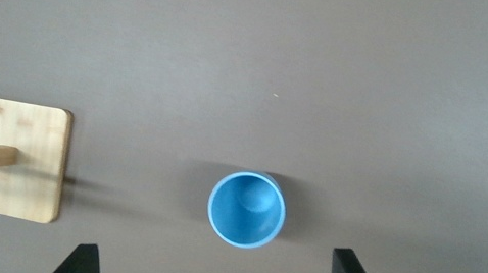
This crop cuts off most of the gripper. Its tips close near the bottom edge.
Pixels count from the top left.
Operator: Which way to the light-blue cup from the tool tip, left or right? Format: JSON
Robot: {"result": "right"}
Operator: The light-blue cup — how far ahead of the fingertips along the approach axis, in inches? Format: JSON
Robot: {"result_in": 13.3}
